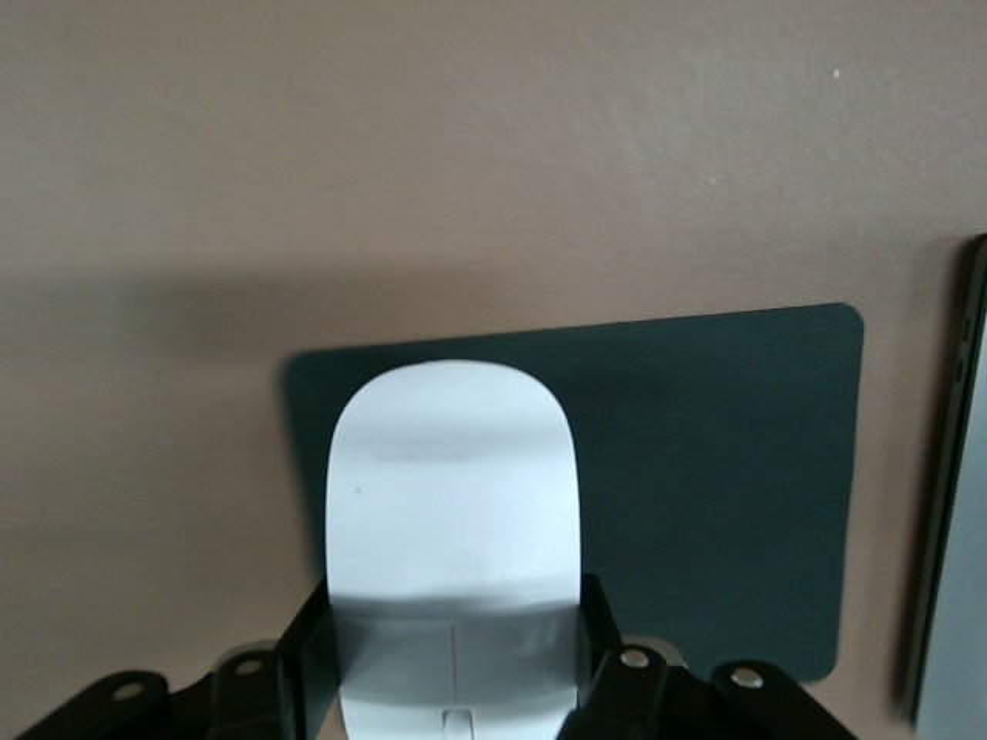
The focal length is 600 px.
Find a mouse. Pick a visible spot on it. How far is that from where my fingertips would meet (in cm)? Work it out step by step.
Where the fingertips would meet: at (460, 602), depth: about 16.4 cm
Mouse: at (451, 540), depth: about 14.0 cm
Ahead = object depth - fingertip depth = 14.0 - 16.4 = -2.4 cm
Right of the fingertips: about -0.1 cm
Down from the fingertips: about -2.4 cm
Total distance = sqrt(ahead^2 + right^2 + down^2) = sqrt((-2.4)^2 + (-0.1)^2 + (-2.4)^2) = 3.4 cm
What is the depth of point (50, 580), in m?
0.217
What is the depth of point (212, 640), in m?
0.228
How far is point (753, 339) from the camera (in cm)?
20.9
